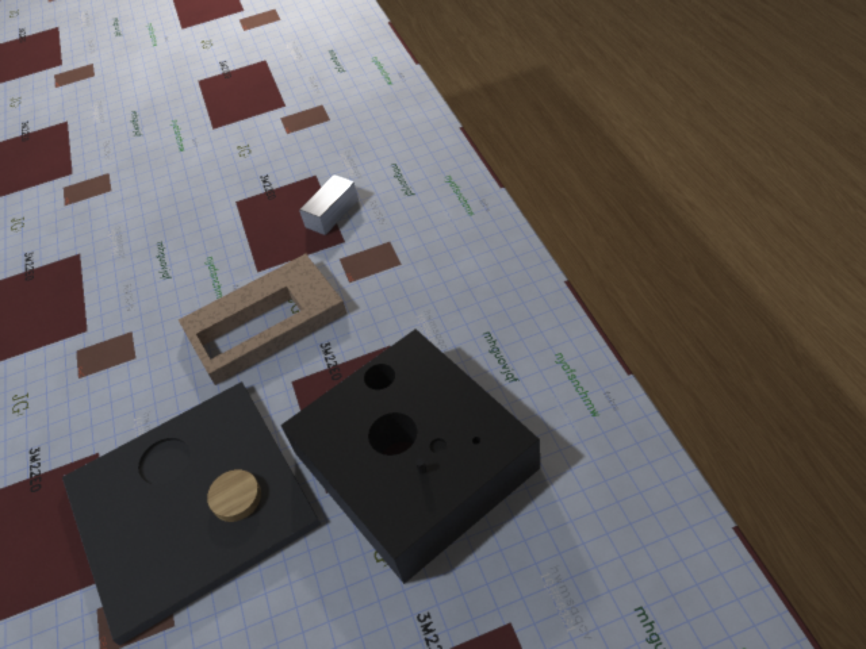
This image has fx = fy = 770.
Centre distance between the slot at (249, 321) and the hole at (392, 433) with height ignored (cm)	19
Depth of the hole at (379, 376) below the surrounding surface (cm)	3
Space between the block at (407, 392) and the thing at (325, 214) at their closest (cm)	19
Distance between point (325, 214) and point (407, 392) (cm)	24
